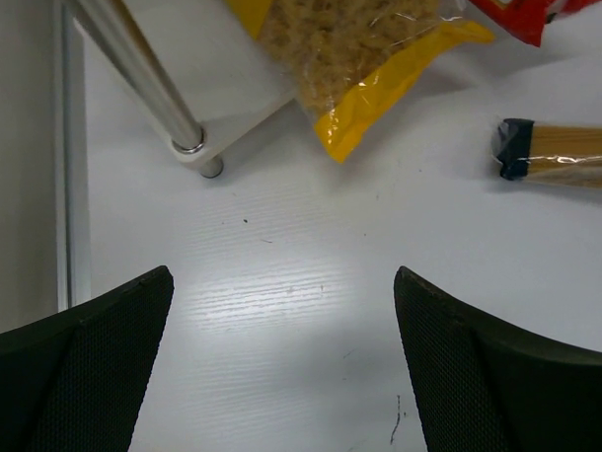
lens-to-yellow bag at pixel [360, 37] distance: 0.30 metres
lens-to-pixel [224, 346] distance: 0.35 metres
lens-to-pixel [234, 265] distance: 0.37 metres
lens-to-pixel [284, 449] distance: 0.33 metres
